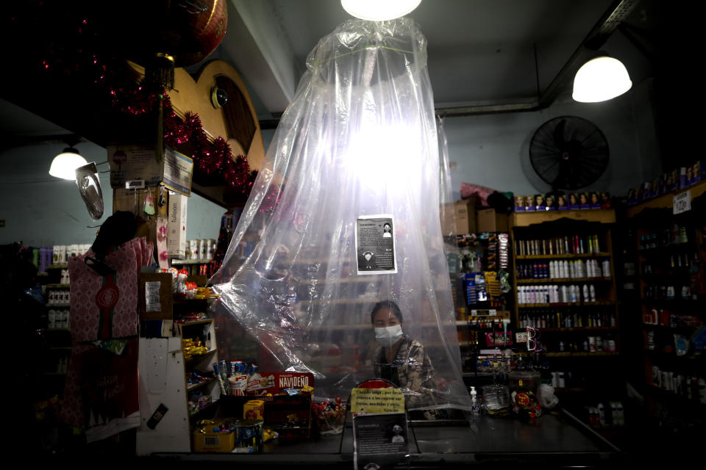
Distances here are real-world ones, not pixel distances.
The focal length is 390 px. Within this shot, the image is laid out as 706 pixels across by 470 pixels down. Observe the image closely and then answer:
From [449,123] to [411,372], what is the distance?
192 inches

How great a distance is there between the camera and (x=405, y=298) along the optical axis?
1647 mm

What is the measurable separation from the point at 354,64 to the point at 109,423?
202cm

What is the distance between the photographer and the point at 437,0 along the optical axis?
3689mm

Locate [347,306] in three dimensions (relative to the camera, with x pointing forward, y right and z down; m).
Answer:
(1.72, -0.02, 0.31)

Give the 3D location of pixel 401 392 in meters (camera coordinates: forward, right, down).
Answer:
(1.53, 0.19, 0.61)

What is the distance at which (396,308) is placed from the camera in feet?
5.41

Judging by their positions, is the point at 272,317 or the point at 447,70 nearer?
the point at 272,317

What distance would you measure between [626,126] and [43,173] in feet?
23.4

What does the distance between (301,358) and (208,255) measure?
135 inches

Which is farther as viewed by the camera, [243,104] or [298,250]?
[243,104]

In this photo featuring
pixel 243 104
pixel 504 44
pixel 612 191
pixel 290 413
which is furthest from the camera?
pixel 612 191

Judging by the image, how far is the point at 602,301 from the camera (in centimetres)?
486

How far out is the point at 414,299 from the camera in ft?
5.38

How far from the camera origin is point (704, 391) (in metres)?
3.69

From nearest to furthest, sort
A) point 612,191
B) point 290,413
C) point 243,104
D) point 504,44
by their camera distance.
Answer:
point 290,413 → point 243,104 → point 504,44 → point 612,191

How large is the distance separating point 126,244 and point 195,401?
1011 millimetres

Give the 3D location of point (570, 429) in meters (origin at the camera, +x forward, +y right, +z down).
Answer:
(1.62, 0.89, 0.80)

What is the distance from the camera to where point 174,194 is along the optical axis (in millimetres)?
2252

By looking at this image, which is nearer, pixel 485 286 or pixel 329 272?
pixel 329 272

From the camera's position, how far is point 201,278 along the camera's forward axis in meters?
2.52

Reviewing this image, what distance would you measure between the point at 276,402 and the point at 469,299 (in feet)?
12.0

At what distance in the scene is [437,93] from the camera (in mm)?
5582
